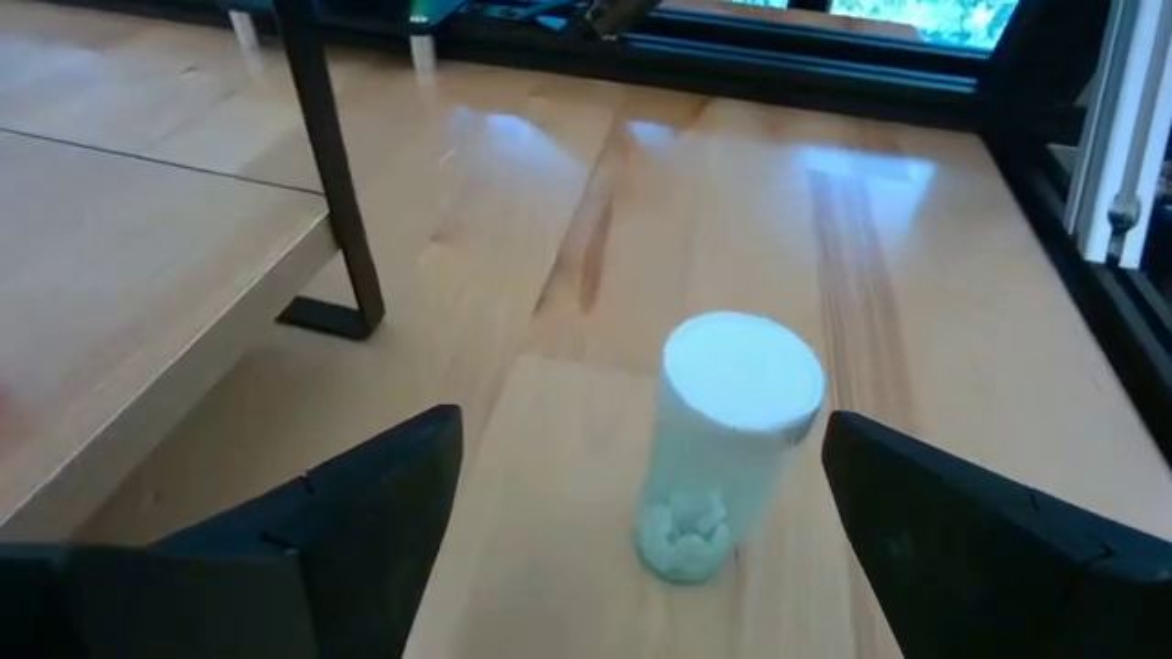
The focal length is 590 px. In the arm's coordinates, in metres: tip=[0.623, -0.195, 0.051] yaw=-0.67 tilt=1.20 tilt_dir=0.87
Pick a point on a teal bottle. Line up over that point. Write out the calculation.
Teal bottle: at (727, 445)
Going straight down, the gripper lands at: (646, 437)
Gap right in the image ≈ 0.011 m
Gap up in the image ≈ -0.011 m
Image right, in the arm's axes = (cos(yaw), sin(yaw)) = (cos(-0.67), sin(-0.67)) = (0.784, -0.621)
Image up, in the arm's axes = (-sin(yaw), cos(yaw)) = (0.621, 0.784)
Move = gap right × image right + gap up × image up = 0.011 × (0.784, -0.621) + (-0.011) × (0.621, 0.784) = (0.002, -0.015) m
Target = tip + move = (0.623, -0.195) + (0.002, -0.015) = (0.625, -0.210) m
Distance to move = √(0.002² + (-0.015)²) = 0.015 m
Lined up before moving (within 0.02 m)? 0.015 < 0.02, so yes
